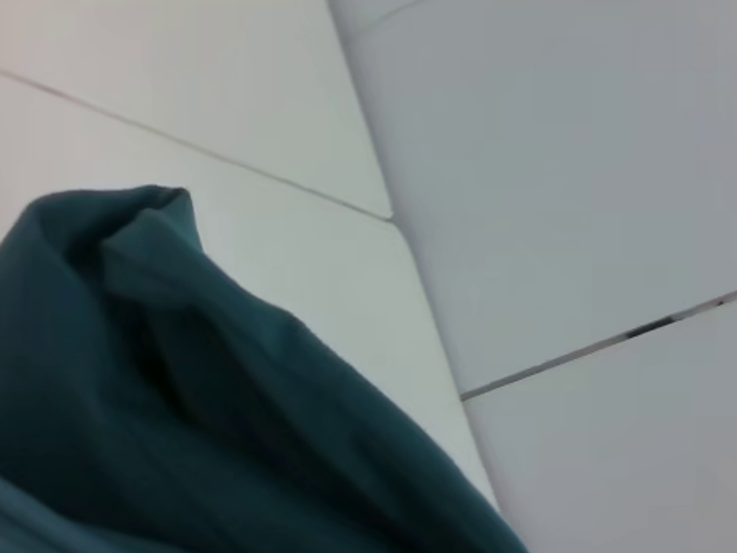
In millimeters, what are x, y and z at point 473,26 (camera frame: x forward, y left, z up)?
(945, -101, 241)

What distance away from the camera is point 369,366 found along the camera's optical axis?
2.461 ft

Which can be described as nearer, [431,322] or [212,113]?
[212,113]

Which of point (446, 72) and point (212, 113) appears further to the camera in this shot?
point (446, 72)

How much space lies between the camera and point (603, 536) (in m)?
0.84

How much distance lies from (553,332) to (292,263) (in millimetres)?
289

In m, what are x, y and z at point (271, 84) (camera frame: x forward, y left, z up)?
(0.799, 0.079, 0.157)

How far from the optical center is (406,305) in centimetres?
87.5

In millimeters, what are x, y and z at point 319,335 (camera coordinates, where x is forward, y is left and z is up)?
(695, 35, -42)

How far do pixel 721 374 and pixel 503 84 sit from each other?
33.1 cm

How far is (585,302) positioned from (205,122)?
38.5cm

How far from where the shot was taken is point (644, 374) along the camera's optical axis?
2.750ft

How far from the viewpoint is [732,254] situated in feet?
2.67

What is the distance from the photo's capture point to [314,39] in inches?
36.78

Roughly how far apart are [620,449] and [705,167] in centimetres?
25.1

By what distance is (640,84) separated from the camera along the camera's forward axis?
33.96 inches

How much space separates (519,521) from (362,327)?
0.26m

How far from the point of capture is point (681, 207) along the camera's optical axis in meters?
0.84

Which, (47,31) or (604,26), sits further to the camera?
(604,26)

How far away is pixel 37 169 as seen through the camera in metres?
0.49

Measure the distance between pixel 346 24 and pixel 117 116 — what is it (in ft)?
1.60
